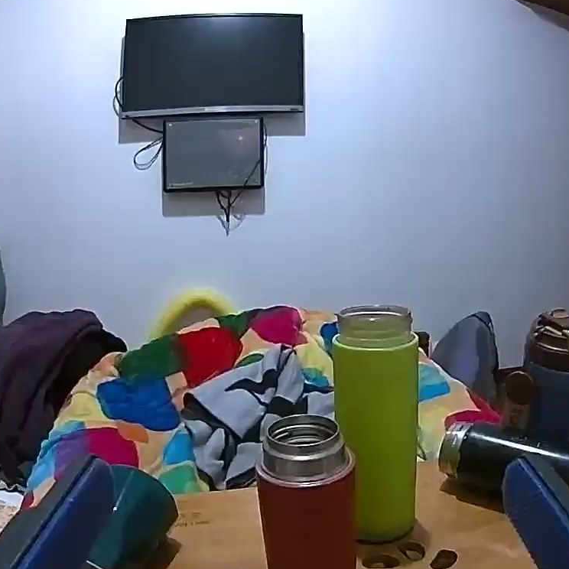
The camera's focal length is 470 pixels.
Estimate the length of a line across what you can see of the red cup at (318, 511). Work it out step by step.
Real size ≈ 5.5 cm
Edge pixels: (260, 513), (353, 511)
Apparent size = √((353 - 260)² + (513 - 511)²) = 93 px
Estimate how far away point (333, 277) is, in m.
2.050
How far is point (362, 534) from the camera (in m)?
0.343
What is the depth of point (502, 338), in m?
2.314
